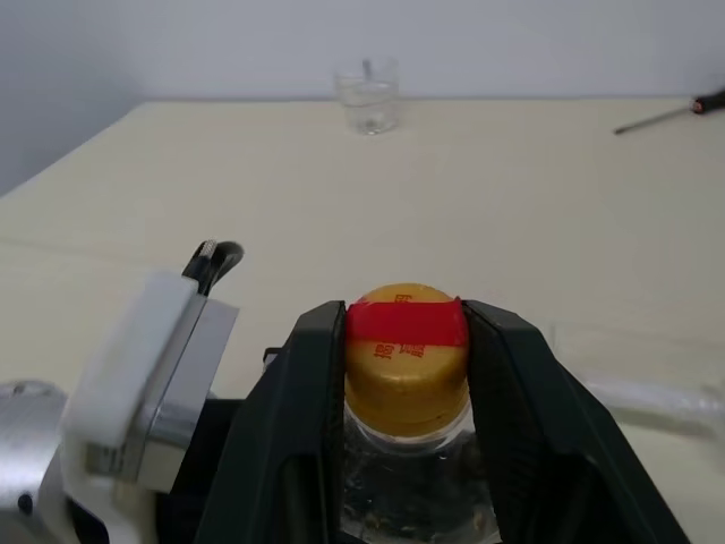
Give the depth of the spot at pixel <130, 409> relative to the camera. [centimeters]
9.7cm

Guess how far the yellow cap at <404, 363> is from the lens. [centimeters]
8.7cm

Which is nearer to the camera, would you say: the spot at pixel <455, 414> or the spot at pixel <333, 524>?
the spot at pixel <333, 524>

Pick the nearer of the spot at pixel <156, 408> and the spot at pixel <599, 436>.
the spot at pixel <599, 436>

